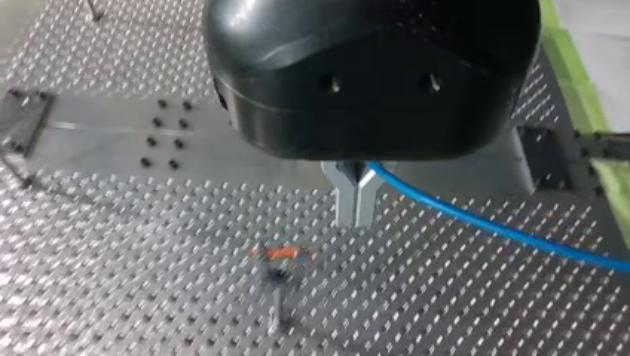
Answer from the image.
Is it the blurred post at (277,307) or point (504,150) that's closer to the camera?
The blurred post at (277,307)
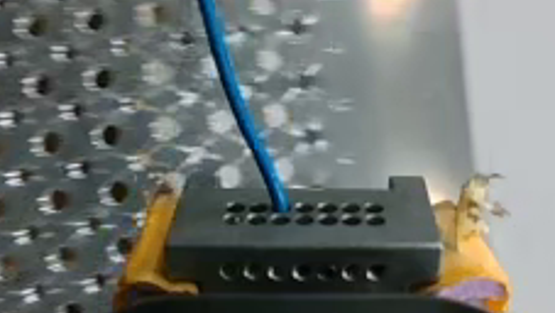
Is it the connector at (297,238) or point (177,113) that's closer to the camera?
The connector at (297,238)
